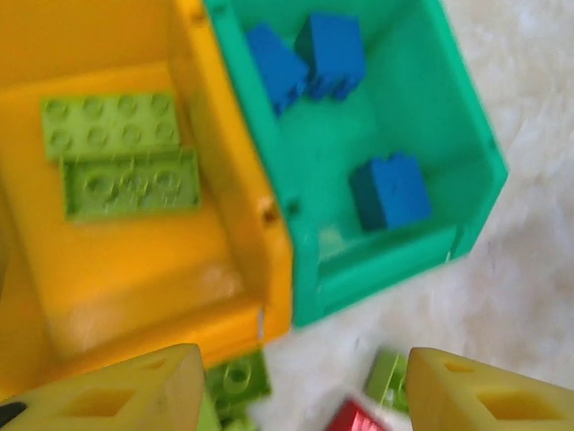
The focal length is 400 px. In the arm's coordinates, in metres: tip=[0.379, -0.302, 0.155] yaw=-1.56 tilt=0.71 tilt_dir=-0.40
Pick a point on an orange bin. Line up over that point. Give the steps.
Orange bin: at (228, 329)
Going straight down, the gripper lands at: (237, 332)
Error right in the image ≈ -0.004 m
Error up in the image ≈ 0.001 m
Image right, in the arm's axes = (cos(yaw), sin(yaw)) = (cos(-1.56), sin(-1.56)) = (0.011, -1.000)
Image up, in the arm's axes = (-sin(yaw), cos(yaw)) = (1.000, 0.011)
Move = error right · image right + error up · image up = -0.004 · (0.011, -1.000) + 0.001 · (1.000, 0.011) = (0.001, 0.004) m
Target = tip + move = (0.379, -0.302) + (0.001, 0.004) = (0.380, -0.298) m
Distance to move = √(0.001² + 0.004²) = 0.004 m
Lined up before the move (within 0.02 m)? 0.004 < 0.02, so yes
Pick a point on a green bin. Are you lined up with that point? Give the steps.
Green bin: at (389, 269)
Going straight down, the gripper lands at: (237, 332)
Error right in the image ≈ 0.080 m
Error up in the image ≈ 0.031 m
Image right, in the arm's axes = (cos(yaw), sin(yaw)) = (cos(-1.56), sin(-1.56)) = (0.011, -1.000)
Image up, in the arm's axes = (-sin(yaw), cos(yaw)) = (1.000, 0.011)
Move = error right · image right + error up · image up = 0.080 · (0.011, -1.000) + 0.031 · (1.000, 0.011) = (0.032, -0.080) m
Target = tip + move = (0.379, -0.302) + (0.032, -0.080) = (0.411, -0.382) m
Distance to move = √(0.032² + (-0.080)²) = 0.086 m
Lined up (within 0.02 m)? 0.086 ≥ 0.02, so no
